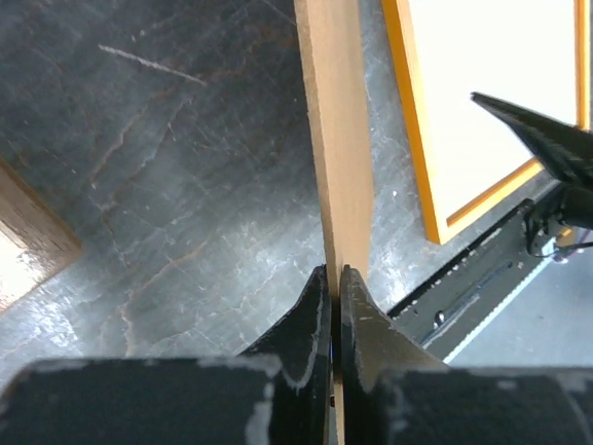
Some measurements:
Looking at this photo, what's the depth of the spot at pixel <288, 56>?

0.353 meters

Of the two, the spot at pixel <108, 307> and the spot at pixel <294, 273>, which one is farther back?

the spot at pixel <294, 273>

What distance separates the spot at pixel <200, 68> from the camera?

0.321 meters

